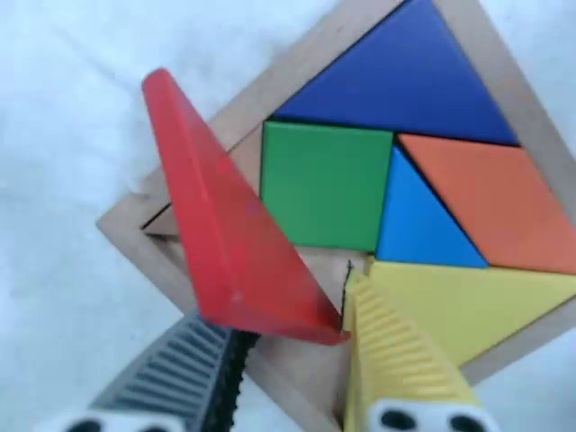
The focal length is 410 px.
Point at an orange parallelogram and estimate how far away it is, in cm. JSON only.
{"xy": [486, 199], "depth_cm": 11.3}
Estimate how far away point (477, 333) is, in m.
0.129
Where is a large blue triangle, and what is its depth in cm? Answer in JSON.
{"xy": [406, 82], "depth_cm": 10.5}
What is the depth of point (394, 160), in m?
0.111
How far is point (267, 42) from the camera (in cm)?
11.2
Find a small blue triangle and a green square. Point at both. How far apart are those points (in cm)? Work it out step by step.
Small blue triangle: at (418, 225), depth ≈ 11.6 cm
Green square: at (324, 184), depth ≈ 11.4 cm
Offset across the image ≈ 3.0 cm
Depth offset = 11.6 − 11.4 = 0.2 cm
Total distance = √(offset across the image² + depth offset²) = √(3.0² + 0.2²) = 3.0 cm
